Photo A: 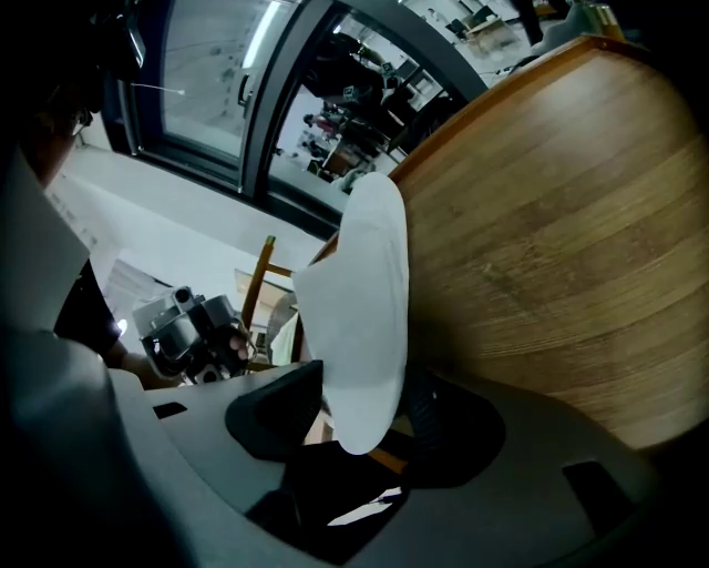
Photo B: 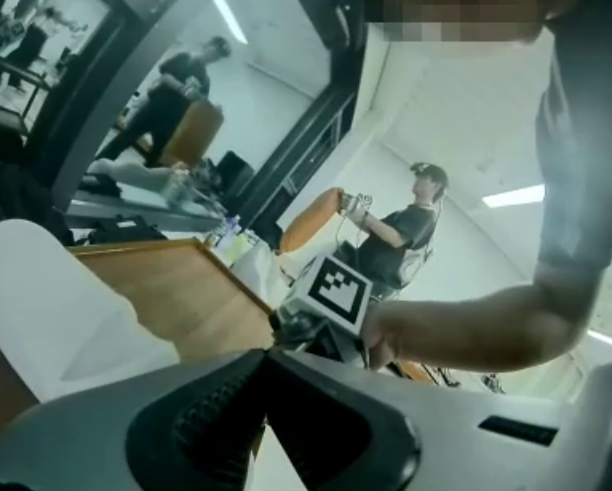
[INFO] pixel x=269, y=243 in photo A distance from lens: 387 millimeters
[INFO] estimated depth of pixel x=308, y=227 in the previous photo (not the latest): 892 millimeters
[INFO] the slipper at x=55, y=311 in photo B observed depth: 127 millimeters
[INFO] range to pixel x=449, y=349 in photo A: 98 millimeters
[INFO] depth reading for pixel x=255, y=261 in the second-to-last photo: 751 millimeters
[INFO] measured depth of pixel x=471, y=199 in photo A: 110 millimeters
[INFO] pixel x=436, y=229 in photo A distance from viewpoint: 134 millimeters
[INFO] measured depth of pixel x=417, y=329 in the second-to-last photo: 125 millimeters
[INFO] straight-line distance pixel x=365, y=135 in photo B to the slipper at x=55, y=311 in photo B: 3402 millimeters
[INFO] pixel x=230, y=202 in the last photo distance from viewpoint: 2134 millimeters
